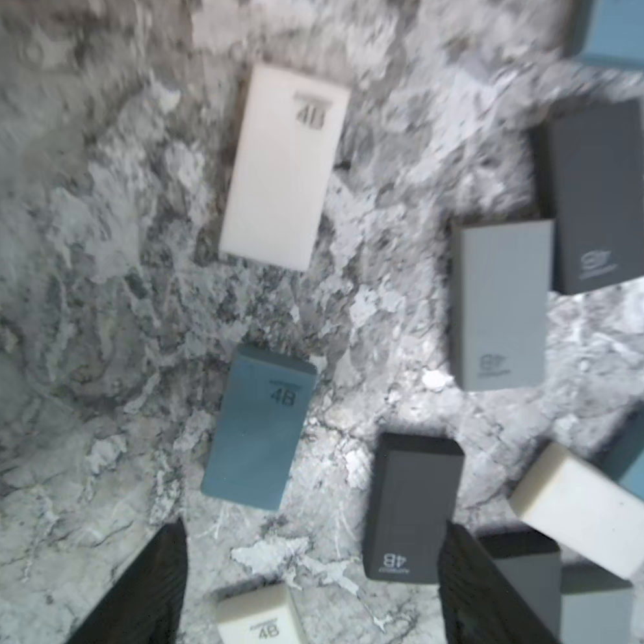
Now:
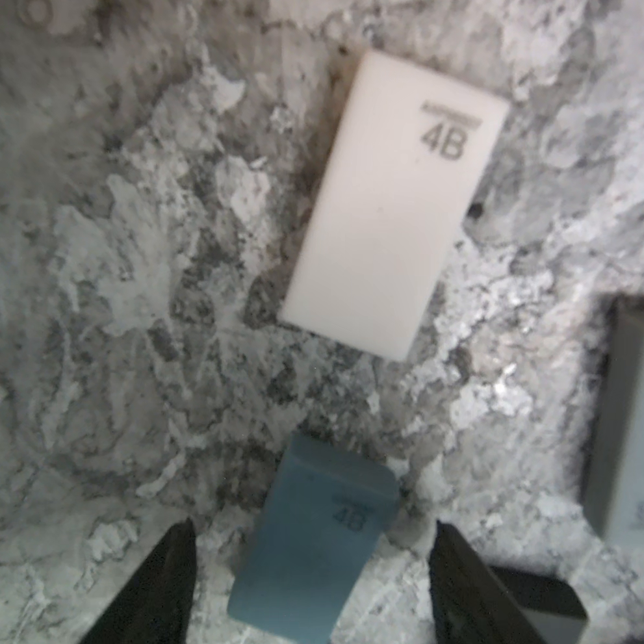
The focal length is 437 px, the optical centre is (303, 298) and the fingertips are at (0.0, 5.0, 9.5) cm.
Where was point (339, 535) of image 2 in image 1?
[277, 411]
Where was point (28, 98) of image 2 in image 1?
[28, 113]
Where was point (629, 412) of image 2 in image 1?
[462, 292]
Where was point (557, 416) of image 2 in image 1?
[425, 308]
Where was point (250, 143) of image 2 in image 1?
[187, 133]
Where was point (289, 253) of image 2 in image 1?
[222, 208]
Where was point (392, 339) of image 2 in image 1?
[296, 254]
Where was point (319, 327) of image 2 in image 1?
[245, 252]
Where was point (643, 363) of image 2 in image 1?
[463, 255]
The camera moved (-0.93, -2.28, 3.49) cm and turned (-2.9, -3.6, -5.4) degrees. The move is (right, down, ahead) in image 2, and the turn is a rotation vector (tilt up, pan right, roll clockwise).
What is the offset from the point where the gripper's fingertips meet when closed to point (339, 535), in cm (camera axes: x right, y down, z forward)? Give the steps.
Match in image 1: (277, 411)
Lens distortion: small
With the camera's turn undone = (277, 411) rotated by (2.9, 3.6, 5.4) degrees = (295, 386)
Parallax in y = 386 − 535 = -149 px
Pixels from centre = 386 − 298 = 88 px
Depth = (focal length × move down − pixels from centre × move ahead) ÷ parallax = (437 × (-2.28) − 88 × 3.49) ÷ (-149) = (-996.36 − 307.12) ÷ (-149) = -1303.48 ÷ (-149) = 8.7 cm
Right of the camera ≈ 0.7 cm
Down from the camera ≈ 4.4 cm
From the fingertips = (right, down, depth) − fingertips = (0.7, 4.4, 8.7) − (0.0, 5.0, 9.5) = (0.7, -0.6, -0.8) cm
Between the fingers? yes
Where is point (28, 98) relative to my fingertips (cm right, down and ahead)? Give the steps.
Match in image 1: (28, 113)
Lens distortion: small
With the camera's turn undone = (28, 113) rotated by (2.9, 3.6, 5.4) degrees = (78, 70)
Parallax in x = 78 − 28 = 50 px
Pixels from centre = 78 − 303 = -225 px
Depth = (focal length × move right − pixels from centre × move ahead) ÷ parallax = (437 × (-0.93) − (-225) × 3.49) ÷ 50 = (-406.41 − (-785.25)) ÷ 50 = 378.84 ÷ 50 = 7.6 cm
Right of the camera ≈ -4.8 cm
Down from the camera ≈ -3.3 cm
From the fingertips = (right, down, depth) − fingertips = (-4.8, -3.3, 7.6) − (0.0, 5.0, 9.5) = (-4.8, -8.3, -1.9) cm
Between the fingers? no
